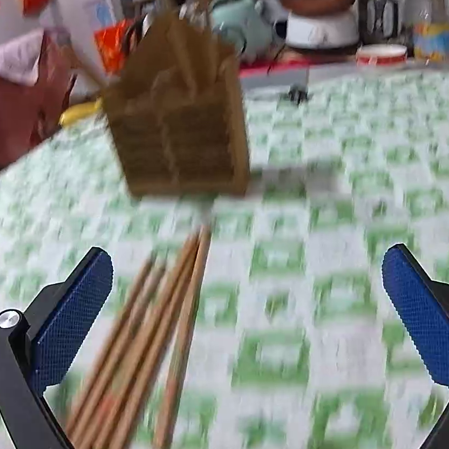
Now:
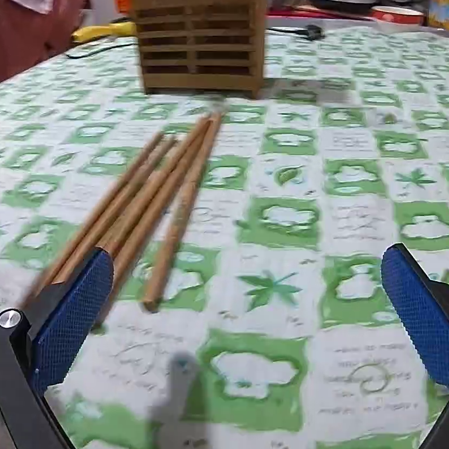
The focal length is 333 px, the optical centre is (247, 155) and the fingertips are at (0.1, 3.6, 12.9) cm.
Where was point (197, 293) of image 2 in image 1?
[200, 439]
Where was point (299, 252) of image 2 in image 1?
[290, 393]
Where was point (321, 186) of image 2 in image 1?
[311, 311]
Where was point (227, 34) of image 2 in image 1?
[205, 136]
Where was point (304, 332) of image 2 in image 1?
out of view
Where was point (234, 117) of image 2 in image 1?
[223, 228]
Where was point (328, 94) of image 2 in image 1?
[316, 182]
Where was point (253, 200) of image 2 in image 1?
[245, 338]
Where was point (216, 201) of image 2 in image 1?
[211, 338]
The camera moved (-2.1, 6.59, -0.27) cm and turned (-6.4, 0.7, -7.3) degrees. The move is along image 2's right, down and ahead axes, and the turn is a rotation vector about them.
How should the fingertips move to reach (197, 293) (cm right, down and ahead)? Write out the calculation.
Match in image 1: (200, 439)
Lens distortion: too large to triangulate
Depth by eye: about 14.6 cm
Right of the camera: about -2.4 cm
Down from the camera: about 6.5 cm
From the fingertips = (right, down, depth) - fingertips = (-2.4, 6.5, 14.6) - (0.1, 3.6, 12.9) = (-2.5, 2.9, 1.7) cm
Between the fingers? no
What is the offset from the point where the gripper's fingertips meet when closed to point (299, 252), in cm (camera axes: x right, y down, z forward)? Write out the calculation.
Match in image 1: (290, 393)
Lens distortion: too large to triangulate
Depth by eye: about 16.8 cm
Right of the camera: about 2.7 cm
Down from the camera: about 5.1 cm
From the fingertips = (right, down, depth) - fingertips = (2.7, 5.1, 16.8) - (0.1, 3.6, 12.9) = (2.6, 1.5, 3.9) cm
Between the fingers? no
